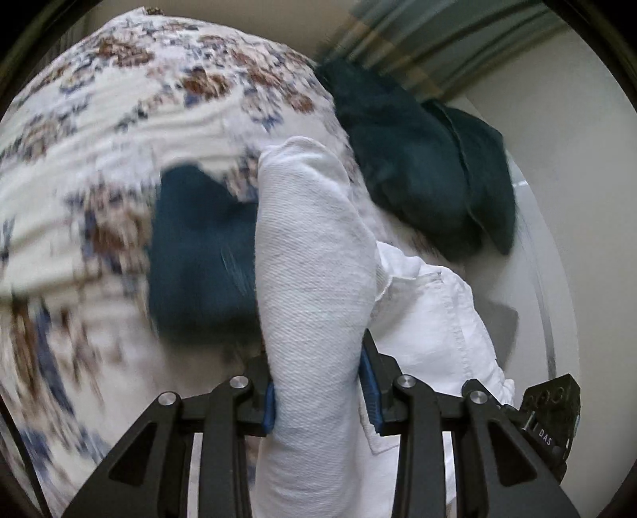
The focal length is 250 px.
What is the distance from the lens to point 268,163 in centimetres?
11.9

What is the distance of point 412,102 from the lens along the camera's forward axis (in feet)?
2.611

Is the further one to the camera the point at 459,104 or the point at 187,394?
the point at 459,104

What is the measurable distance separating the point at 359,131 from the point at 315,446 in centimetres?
84.8

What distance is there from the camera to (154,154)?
34.8 centimetres

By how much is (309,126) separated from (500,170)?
81.7 centimetres

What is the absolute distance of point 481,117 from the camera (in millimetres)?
1003

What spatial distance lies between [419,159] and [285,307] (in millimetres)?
744

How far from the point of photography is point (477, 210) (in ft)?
2.349

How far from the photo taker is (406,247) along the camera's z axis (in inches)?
29.49

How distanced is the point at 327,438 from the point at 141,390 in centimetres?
28.4

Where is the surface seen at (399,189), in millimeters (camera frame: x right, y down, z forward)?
(227, -237, 659)

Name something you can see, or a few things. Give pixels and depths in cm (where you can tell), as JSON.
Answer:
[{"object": "floral bedspread", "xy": [99, 131]}, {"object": "dark teal cloth", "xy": [199, 247]}, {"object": "white pants", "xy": [314, 259], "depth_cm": 10.5}]

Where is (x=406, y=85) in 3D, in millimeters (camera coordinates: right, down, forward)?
(547, -1199, 1167)

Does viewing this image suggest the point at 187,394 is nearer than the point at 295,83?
Yes

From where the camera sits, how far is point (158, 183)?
0.341 m

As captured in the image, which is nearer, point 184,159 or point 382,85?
point 184,159

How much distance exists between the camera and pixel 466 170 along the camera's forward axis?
28.95 inches
